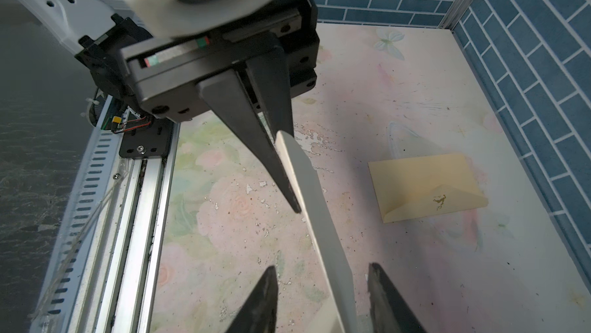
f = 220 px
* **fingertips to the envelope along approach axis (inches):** 12
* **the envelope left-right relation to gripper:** right
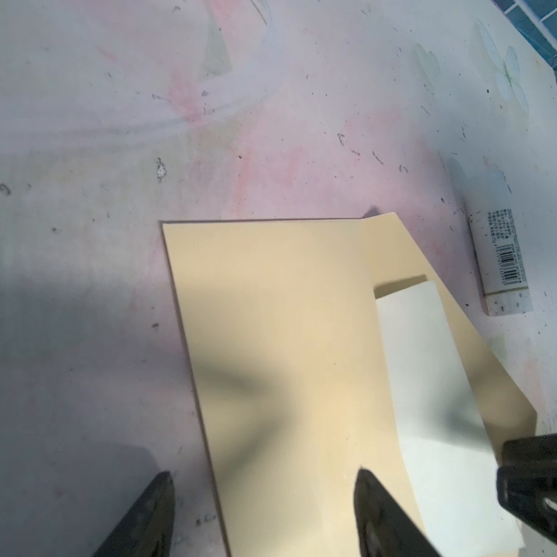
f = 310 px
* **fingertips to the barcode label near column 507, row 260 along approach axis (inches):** 6
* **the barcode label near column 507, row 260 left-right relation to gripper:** right
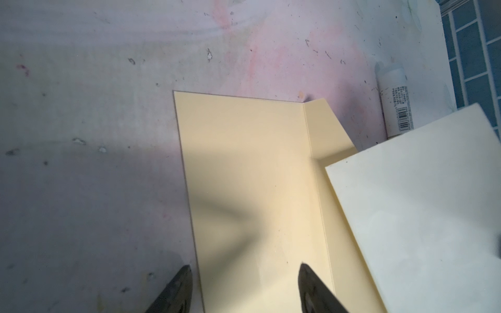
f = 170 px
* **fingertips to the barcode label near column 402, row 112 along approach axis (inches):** 6
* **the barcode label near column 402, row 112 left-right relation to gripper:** right
